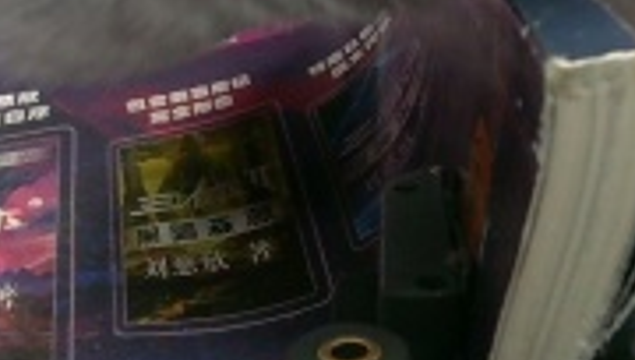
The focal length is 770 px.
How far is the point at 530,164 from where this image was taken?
59 millimetres

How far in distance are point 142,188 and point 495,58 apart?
0.12 meters

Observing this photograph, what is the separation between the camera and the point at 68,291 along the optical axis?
0.16 meters

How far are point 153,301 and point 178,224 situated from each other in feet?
0.07

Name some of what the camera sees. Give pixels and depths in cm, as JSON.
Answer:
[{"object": "book", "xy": [111, 227], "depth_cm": 17.1}]

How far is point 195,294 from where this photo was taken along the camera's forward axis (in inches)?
6.18

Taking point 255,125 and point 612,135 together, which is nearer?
point 612,135

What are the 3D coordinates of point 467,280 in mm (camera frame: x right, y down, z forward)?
(16, 10, 78)

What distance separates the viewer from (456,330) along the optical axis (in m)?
0.08

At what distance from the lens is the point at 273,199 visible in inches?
6.89

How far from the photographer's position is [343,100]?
0.649ft

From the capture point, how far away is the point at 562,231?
59 millimetres

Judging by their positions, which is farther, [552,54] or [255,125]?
[255,125]

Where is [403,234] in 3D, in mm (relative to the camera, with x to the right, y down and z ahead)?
(10, 6, 89)

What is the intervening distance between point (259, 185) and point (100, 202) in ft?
0.12

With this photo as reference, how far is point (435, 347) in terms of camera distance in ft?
0.26

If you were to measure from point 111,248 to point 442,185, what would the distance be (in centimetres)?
9.5
